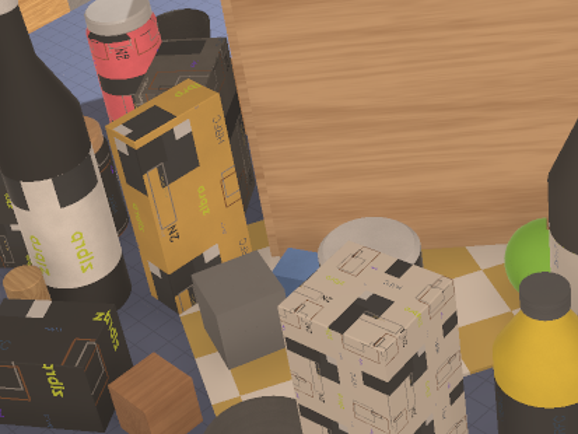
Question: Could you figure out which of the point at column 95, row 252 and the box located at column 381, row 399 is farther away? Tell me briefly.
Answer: The point at column 95, row 252, it's more distant.

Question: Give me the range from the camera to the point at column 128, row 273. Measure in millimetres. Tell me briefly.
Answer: I'd say 1093 millimetres.

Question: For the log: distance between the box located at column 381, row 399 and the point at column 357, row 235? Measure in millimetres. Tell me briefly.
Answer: It comes to 212 millimetres.

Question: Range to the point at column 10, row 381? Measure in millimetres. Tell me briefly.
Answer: Roughly 951 millimetres.

